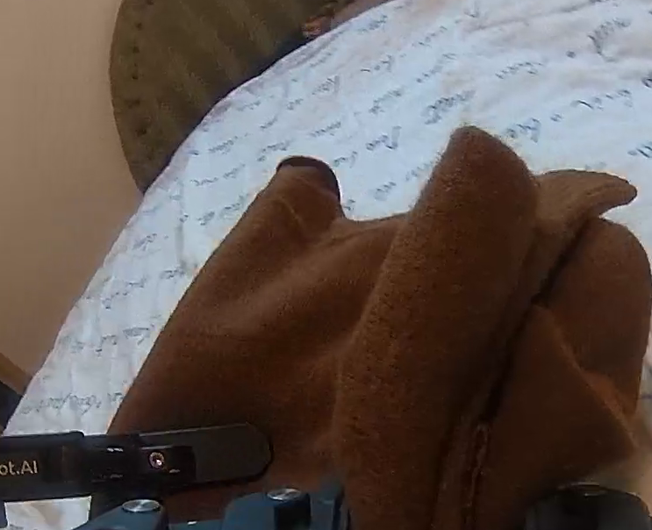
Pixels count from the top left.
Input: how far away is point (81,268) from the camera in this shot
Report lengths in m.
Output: 1.231
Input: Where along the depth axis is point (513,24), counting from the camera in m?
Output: 0.467
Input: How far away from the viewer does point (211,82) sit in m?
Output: 1.184
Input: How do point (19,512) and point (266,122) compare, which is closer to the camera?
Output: point (19,512)
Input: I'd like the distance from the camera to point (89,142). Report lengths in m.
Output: 1.182
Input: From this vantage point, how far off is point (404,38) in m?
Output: 0.597
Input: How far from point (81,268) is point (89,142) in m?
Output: 0.242
